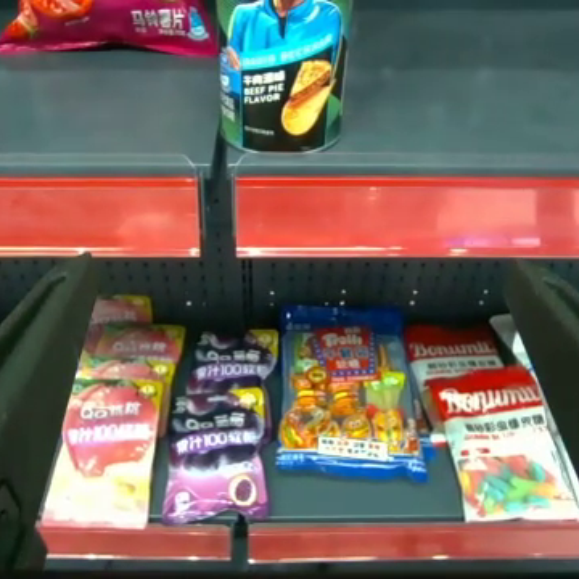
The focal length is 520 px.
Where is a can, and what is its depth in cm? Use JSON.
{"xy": [285, 34], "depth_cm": 23.0}
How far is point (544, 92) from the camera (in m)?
0.327
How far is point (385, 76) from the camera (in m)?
0.349
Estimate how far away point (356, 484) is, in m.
0.564
